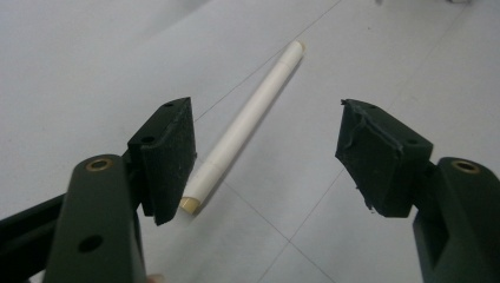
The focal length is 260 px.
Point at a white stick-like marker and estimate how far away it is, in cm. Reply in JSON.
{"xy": [248, 118], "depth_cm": 16.5}
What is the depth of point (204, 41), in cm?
20.1
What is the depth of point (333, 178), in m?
0.158
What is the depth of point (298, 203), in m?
0.150
